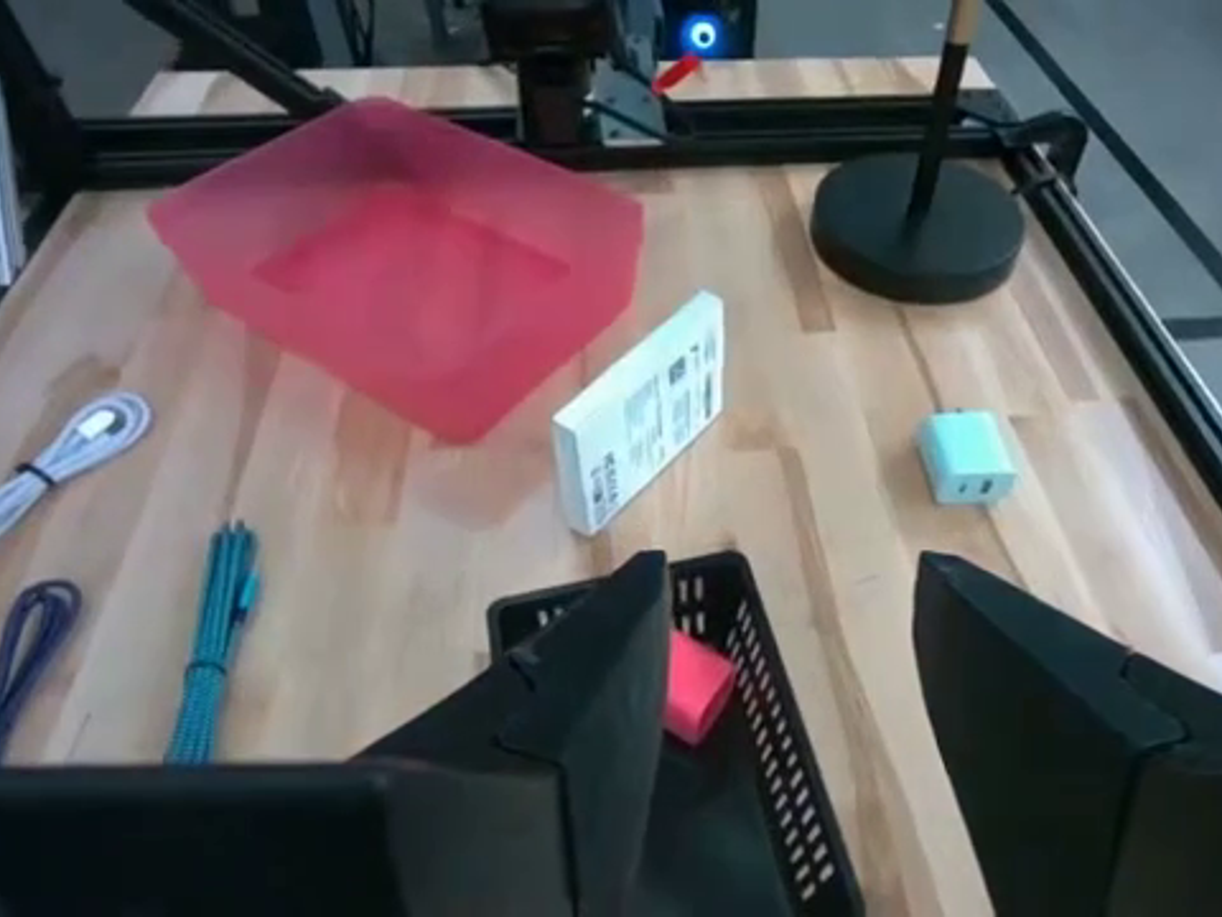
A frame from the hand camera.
Input: Would the mint-green cube at (968, 462) be left of centre in a horizontally flipped copy of this image?
Output: Yes.
Input: If the left and right halves of the photo were swapped, would the mint-green cube at (968, 462) end up in the left half?
Output: Yes.
